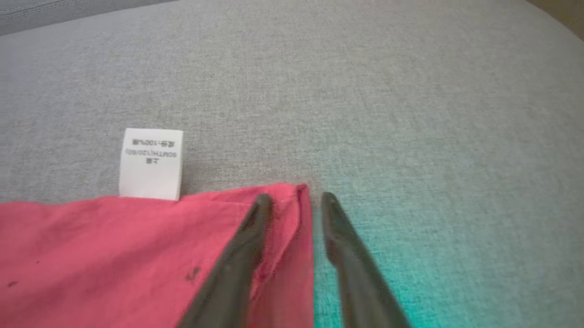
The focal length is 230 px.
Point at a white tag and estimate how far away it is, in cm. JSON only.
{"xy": [150, 164], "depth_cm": 10.3}
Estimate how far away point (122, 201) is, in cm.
10.5
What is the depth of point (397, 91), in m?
0.136
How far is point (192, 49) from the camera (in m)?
0.157
